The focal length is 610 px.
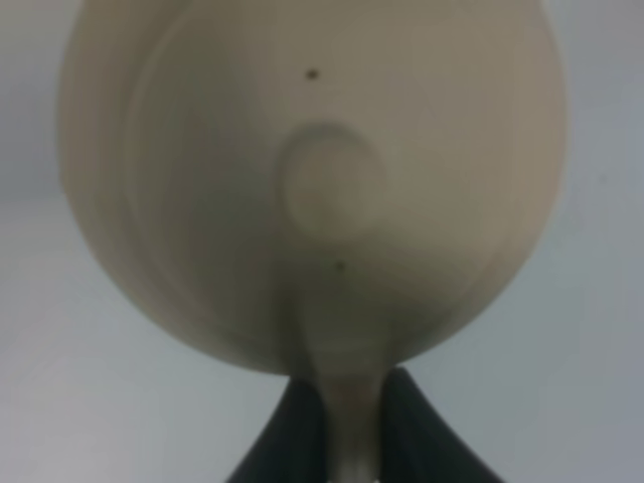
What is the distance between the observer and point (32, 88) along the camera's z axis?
0.566 feet

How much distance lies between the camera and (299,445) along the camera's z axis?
8.9 centimetres

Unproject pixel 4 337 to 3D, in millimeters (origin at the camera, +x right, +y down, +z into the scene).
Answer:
(-110, 33, 213)

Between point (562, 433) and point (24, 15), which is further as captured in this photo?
point (562, 433)

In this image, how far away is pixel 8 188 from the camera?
7.26 inches

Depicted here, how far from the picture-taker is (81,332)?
0.236 meters

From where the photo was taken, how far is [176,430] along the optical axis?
0.266 m

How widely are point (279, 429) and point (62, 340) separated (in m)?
0.166

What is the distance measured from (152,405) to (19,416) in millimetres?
49

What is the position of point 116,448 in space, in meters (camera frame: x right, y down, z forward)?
(-0.089, 0.088, 0.265)

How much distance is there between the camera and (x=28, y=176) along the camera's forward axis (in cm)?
18.8

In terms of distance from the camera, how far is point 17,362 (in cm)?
22.3

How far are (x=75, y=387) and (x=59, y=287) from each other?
2.12 inches

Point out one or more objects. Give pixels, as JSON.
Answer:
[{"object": "teapot", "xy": [313, 181]}]

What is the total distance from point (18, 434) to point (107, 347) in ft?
0.157

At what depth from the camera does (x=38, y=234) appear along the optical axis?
20.1cm

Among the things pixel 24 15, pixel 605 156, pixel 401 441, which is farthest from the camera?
pixel 605 156

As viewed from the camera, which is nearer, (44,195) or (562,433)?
(44,195)
